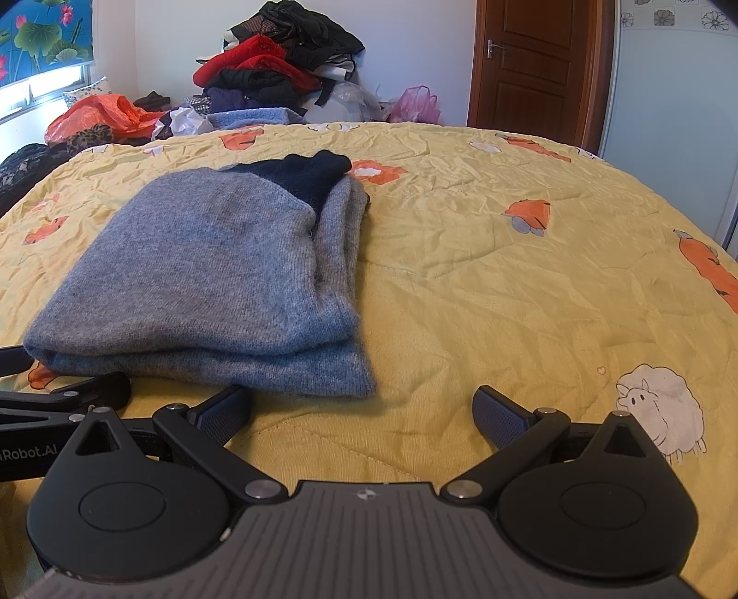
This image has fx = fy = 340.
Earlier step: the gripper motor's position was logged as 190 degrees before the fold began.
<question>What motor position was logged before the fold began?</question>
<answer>190 degrees</answer>
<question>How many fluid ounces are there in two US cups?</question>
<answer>There are 16 US fluid ounces in two US cups.</answer>
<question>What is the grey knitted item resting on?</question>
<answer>It is resting on a yellow bedspread with printed pictures on it.</answer>
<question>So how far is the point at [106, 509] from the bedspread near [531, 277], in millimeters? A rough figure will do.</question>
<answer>246 millimetres</answer>
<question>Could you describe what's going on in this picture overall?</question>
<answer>A black robot gripper with two open fingers is held over a yellow bedspread, close to a folded grey knitted garment with a dark part at the top. Behind it are a heap of clothes and some plastic bags, with a brown door and pale walls further back.</answer>
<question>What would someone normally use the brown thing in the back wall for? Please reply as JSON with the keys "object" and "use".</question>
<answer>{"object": "door", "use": "entering or leaving a room and closing it off"}</answer>
